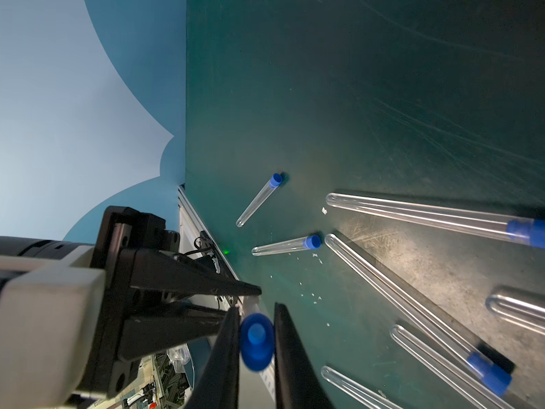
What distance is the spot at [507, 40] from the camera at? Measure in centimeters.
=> About 14.7 cm
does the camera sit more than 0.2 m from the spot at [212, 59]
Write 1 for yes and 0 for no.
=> 1
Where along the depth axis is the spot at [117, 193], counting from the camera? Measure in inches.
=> About 25.0 in
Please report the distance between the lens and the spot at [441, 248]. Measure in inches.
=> About 7.8 in
